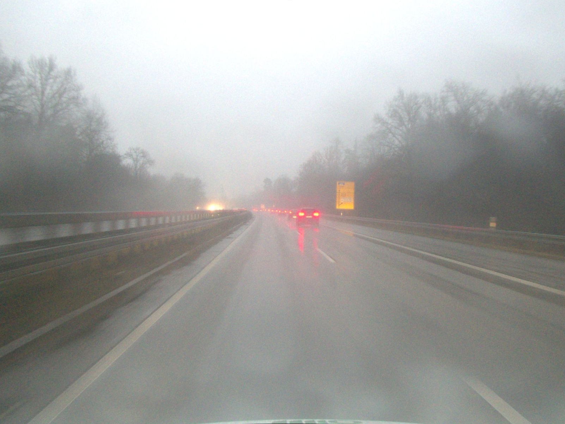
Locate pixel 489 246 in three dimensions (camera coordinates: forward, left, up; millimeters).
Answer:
(26116, -9517, -1513)

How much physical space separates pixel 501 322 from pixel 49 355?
5.76 m

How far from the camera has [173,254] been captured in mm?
17738

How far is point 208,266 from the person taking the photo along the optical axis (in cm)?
1466

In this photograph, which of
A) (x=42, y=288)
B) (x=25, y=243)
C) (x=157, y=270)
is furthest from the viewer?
(x=157, y=270)

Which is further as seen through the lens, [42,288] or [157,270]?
[157,270]

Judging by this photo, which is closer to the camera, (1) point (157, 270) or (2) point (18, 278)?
(2) point (18, 278)

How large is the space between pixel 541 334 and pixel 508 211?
18524 mm

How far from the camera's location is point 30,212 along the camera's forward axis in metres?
8.66

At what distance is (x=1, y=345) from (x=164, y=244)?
15.0 meters

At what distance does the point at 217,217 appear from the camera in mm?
41242

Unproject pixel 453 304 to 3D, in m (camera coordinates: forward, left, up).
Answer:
(9.35, -2.81, -1.44)

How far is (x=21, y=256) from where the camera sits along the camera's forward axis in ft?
29.2

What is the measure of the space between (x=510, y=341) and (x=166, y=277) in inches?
320

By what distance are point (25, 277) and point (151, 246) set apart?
372 inches

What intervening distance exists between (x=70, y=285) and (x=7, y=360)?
4.74m

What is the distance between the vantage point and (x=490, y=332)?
7.14 m

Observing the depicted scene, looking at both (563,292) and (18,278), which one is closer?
(18,278)

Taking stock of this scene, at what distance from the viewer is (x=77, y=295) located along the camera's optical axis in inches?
346

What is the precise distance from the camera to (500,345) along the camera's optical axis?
21.6ft

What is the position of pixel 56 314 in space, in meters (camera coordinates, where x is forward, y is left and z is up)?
(7.51, 2.96, -1.28)

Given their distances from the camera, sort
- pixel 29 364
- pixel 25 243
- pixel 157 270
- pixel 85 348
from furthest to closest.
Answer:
1. pixel 157 270
2. pixel 25 243
3. pixel 85 348
4. pixel 29 364

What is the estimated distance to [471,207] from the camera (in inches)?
1648
